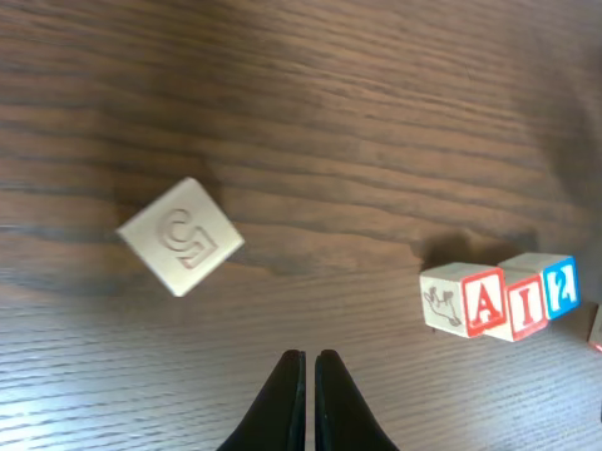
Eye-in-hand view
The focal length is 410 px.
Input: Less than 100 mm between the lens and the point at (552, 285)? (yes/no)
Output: No
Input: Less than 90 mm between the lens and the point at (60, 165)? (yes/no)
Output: No
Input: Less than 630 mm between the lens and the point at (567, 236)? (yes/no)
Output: Yes
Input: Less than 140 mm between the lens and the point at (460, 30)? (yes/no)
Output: No
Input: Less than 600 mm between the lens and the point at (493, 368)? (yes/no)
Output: Yes
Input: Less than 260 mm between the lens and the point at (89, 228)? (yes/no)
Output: Yes
